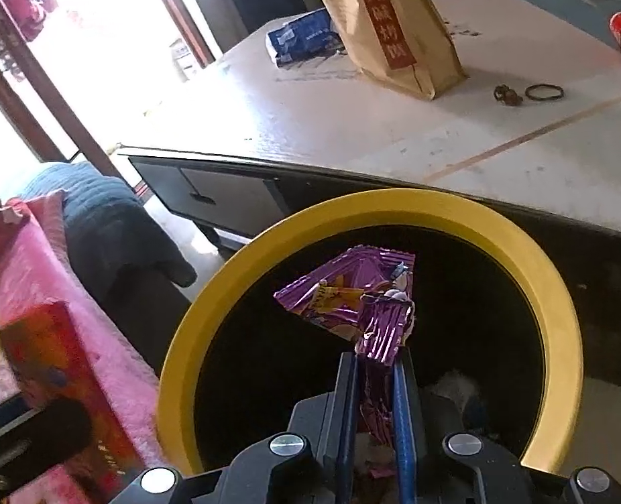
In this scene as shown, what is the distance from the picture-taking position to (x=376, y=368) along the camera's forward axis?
0.113m

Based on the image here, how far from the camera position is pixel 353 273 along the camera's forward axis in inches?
5.92

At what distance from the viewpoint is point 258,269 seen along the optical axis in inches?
12.83

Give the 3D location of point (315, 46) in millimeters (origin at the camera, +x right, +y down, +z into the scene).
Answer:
(-1, -448, 826)

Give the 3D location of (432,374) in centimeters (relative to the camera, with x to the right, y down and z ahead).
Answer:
(11.9, 12.2, 38.3)

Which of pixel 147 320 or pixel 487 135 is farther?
pixel 147 320

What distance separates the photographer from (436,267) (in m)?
0.302

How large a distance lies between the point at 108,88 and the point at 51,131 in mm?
983

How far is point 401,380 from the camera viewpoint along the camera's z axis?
0.100 metres

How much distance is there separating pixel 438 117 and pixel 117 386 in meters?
0.460

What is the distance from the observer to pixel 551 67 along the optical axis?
0.471 m

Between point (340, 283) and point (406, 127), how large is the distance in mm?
406

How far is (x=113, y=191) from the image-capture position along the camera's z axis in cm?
80.8

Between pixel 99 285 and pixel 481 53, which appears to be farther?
pixel 99 285

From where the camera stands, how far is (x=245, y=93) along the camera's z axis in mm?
832

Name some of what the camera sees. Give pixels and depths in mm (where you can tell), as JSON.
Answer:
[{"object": "low table", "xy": [604, 163], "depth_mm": 333}, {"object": "tube", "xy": [54, 371]}, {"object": "blue packet", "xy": [302, 37], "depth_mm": 825}, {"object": "brown paper bag", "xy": [389, 22], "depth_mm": 463}, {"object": "crumpled purple wrapper", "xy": [363, 298]}]

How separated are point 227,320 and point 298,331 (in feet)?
0.243

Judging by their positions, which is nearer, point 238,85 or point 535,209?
point 535,209
